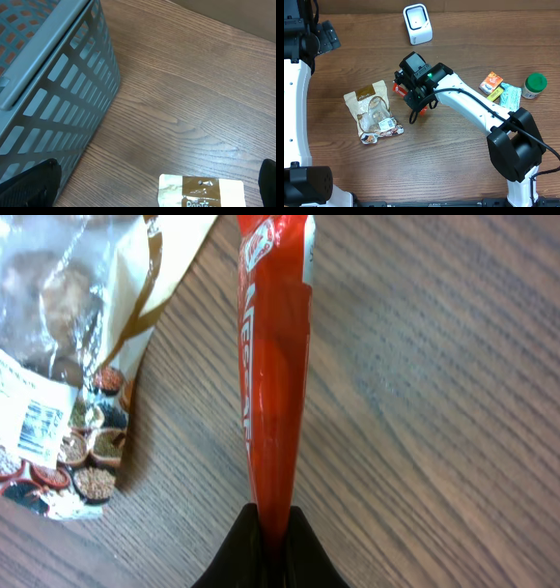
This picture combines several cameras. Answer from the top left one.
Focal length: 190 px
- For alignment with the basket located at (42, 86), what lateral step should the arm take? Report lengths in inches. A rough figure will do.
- Left by 4 in
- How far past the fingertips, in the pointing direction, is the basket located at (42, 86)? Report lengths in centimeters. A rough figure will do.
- Approx. 7 cm
